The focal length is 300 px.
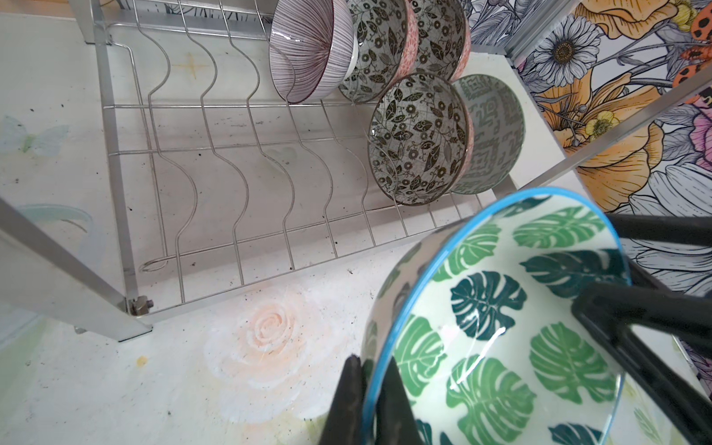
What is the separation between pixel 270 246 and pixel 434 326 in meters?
0.189

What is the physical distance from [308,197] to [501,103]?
216 mm

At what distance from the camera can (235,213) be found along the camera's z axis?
28.5cm

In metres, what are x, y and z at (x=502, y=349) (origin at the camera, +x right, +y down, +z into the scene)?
(0.071, 0.057, 0.144)

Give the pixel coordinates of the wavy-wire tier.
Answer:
(108, 133)

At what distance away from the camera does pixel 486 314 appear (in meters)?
0.144

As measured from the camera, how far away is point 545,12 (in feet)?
1.844

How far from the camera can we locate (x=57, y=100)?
0.873 ft

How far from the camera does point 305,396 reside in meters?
0.252

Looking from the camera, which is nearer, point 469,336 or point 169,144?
point 469,336

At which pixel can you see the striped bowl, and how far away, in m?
(310,35), 0.318 m

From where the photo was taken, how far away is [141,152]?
0.275 meters

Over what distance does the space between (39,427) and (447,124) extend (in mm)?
370

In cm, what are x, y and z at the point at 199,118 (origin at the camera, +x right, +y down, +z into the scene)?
(-15.6, -9.8, 30.4)

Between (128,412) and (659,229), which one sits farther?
(128,412)

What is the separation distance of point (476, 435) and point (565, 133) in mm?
669

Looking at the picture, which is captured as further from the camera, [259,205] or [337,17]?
[259,205]

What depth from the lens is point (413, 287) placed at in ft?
0.248

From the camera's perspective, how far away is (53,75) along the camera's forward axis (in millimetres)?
271
